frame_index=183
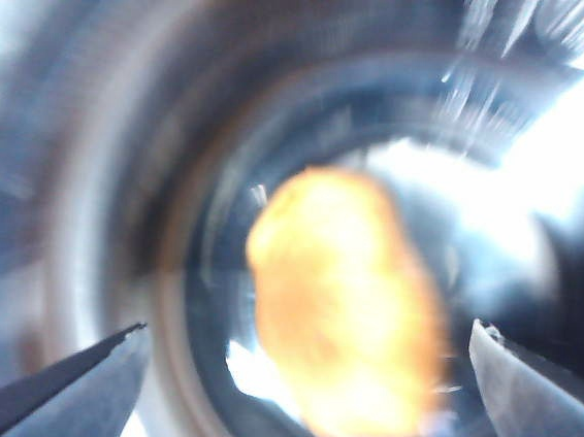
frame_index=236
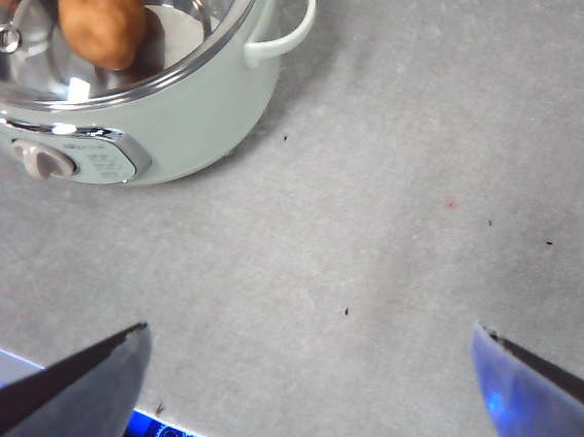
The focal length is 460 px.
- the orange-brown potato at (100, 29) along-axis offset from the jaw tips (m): 0.238
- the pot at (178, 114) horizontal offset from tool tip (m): 0.094 to the left
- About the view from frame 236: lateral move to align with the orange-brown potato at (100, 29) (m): 0.151 to the left
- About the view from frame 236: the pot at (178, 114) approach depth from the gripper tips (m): 0.204
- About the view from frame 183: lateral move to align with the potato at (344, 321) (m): 0.008 to the right
